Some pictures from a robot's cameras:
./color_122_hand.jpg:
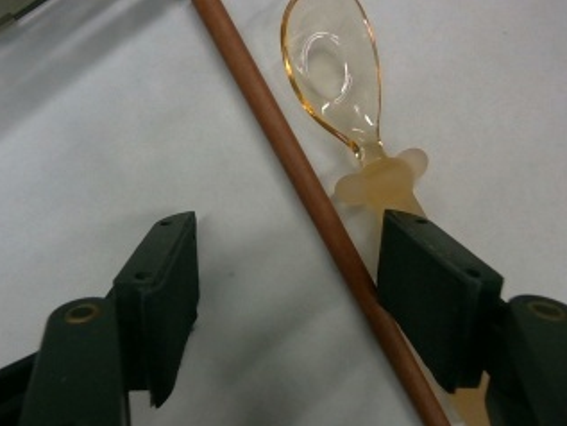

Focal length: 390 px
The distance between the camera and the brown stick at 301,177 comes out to 0.114m.
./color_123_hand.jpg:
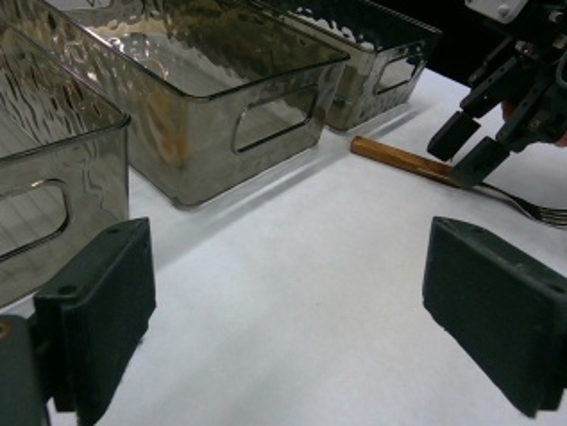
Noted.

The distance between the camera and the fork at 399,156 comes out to 0.330m.
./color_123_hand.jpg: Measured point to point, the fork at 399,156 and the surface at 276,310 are 0.190m apart.
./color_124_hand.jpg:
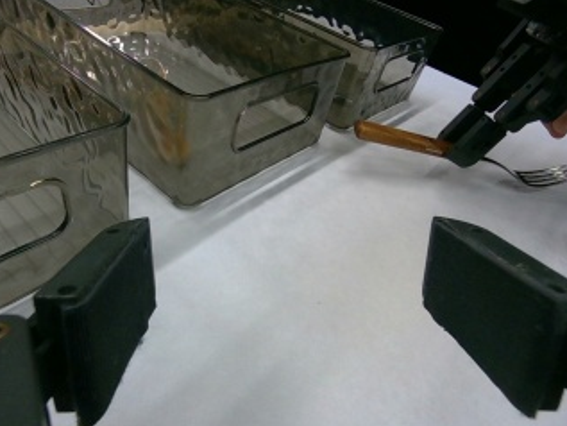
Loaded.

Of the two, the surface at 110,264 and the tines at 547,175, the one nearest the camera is the surface at 110,264.
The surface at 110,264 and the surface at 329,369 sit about 0.138m from each other.
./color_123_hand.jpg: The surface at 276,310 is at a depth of 0.201m.
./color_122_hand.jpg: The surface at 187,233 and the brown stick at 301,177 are 0.043m apart.
